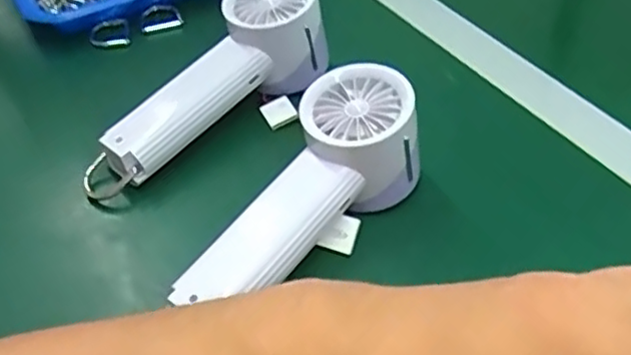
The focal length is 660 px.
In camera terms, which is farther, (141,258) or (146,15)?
(146,15)

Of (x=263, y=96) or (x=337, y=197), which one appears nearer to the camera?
(x=337, y=197)

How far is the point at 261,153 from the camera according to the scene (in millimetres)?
428

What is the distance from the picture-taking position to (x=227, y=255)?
13.48 inches

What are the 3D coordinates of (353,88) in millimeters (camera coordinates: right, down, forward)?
(21, -50, 374)

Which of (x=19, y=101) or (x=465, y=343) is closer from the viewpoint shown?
(x=465, y=343)

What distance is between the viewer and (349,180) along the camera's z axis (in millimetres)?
349

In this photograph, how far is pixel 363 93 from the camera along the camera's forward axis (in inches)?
14.53

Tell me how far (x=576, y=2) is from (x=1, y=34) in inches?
27.42

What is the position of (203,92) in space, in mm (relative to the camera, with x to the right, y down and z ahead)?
(-70, -53, 415)

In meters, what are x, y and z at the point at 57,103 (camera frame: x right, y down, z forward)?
(-0.230, -0.066, 0.587)

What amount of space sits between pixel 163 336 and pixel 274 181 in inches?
5.22

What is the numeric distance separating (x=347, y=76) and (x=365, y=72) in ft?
0.034

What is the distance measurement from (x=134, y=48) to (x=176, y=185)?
0.515ft

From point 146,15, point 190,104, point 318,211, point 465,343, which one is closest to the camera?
point 465,343

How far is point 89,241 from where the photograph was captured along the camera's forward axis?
391mm

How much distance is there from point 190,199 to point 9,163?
254mm

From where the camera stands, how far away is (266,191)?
0.359 m

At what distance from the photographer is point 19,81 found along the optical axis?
56.5 cm

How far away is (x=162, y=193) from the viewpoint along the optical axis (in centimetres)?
40.9

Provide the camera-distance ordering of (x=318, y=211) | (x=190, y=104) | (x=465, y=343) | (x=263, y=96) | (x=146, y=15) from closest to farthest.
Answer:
(x=465, y=343) < (x=318, y=211) < (x=190, y=104) < (x=263, y=96) < (x=146, y=15)

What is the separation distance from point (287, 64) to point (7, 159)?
0.963 feet

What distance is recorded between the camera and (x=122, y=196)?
39.8 cm
